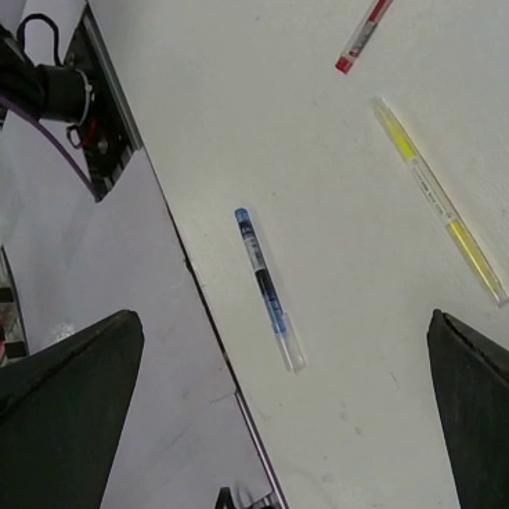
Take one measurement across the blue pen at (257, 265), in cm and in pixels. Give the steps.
Actual span ≈ 14.0 cm
Endpoints: (236, 209), (297, 368)
Span in pixels = √((297 − 236)² + (368 − 209)²) = 170 px
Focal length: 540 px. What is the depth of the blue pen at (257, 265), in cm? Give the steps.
Depth = focal length × actual span / span in pixels = 540 × 14.0 / 170 = 44.5 cm
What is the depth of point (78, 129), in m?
0.668
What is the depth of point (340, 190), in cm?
38.1
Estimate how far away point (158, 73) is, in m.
0.554
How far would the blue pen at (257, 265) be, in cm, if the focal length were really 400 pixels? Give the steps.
Depth = focal length × actual span / span in pixels = 400 × 14.0 / 170 = 32.9 cm
